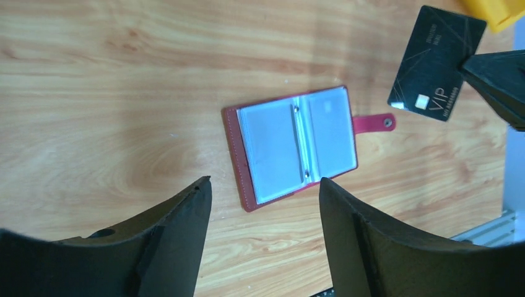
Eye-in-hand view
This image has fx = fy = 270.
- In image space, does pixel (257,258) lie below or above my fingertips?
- Below.
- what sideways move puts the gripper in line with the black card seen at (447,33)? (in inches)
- Right 5.8in.
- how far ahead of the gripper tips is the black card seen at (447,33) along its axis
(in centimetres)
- Around 12.9cm.
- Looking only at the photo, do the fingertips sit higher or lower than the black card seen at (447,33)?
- Lower.
